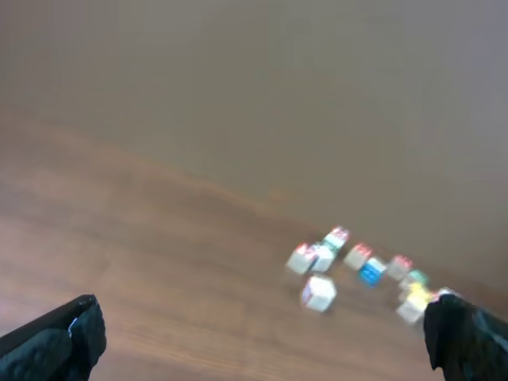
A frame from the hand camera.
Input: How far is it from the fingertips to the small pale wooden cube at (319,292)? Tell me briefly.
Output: The distance from the fingertips to the small pale wooden cube at (319,292) is 0.364 meters.
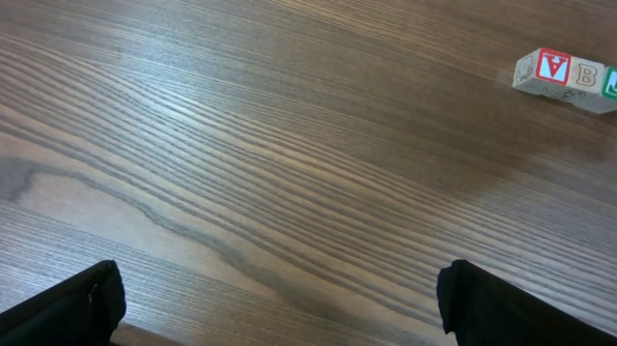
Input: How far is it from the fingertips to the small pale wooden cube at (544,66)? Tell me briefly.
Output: The distance from the fingertips to the small pale wooden cube at (544,66) is 0.334 meters.
